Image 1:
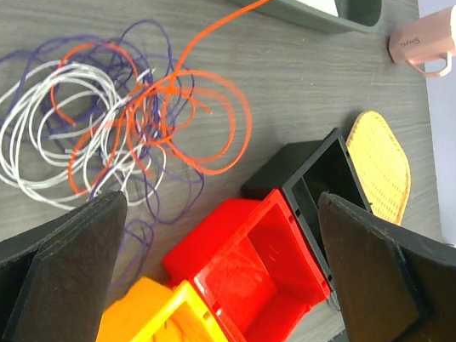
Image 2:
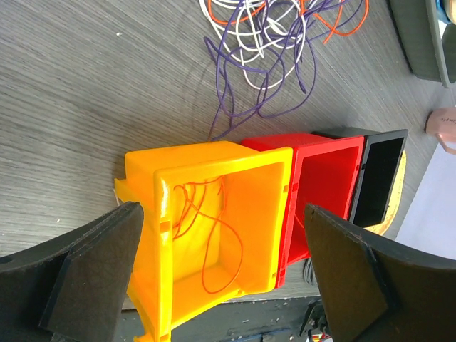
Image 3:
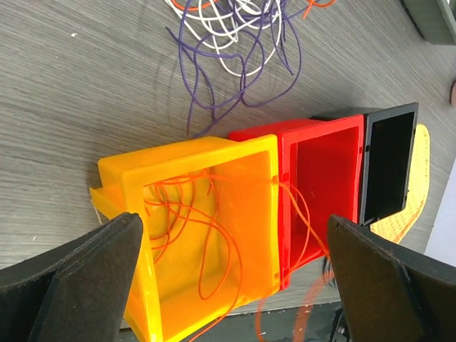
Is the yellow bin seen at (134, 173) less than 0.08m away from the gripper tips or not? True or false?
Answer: true
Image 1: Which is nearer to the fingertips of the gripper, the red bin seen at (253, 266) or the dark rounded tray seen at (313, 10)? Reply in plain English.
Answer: The red bin sits closer.
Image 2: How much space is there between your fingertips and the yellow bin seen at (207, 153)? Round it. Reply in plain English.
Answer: Roughly 0.07m.
